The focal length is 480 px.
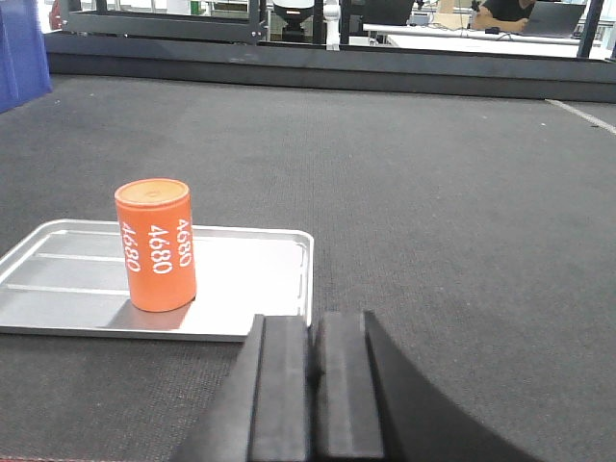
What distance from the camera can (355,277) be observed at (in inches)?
15.07

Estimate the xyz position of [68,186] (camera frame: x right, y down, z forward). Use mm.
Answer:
(-255, -30, 512)

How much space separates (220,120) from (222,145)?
0.413ft

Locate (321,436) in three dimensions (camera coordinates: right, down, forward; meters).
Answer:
(0.002, 0.036, 0.077)

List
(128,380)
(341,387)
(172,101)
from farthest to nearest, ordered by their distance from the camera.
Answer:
(172,101)
(128,380)
(341,387)

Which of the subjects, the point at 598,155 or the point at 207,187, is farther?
the point at 598,155

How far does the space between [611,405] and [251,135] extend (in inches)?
21.78

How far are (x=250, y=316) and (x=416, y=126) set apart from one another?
1.808ft

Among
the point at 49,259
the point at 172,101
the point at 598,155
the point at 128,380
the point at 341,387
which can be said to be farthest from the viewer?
the point at 172,101

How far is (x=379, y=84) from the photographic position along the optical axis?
1.000 meters

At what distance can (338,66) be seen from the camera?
99.1 cm

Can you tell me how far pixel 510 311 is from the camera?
353 millimetres

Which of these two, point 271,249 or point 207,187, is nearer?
point 271,249

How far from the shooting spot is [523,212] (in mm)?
507

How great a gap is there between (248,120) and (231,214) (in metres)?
0.337

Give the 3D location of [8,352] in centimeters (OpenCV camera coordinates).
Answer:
(-18.2, 8.4, 29.1)

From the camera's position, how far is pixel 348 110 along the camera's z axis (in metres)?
0.863

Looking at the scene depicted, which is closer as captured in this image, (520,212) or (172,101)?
(520,212)

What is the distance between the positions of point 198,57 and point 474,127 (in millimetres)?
572

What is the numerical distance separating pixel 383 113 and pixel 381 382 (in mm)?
806

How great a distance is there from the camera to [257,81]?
1011 mm

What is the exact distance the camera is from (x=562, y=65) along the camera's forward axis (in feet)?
3.217

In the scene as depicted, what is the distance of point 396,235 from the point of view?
45.0cm
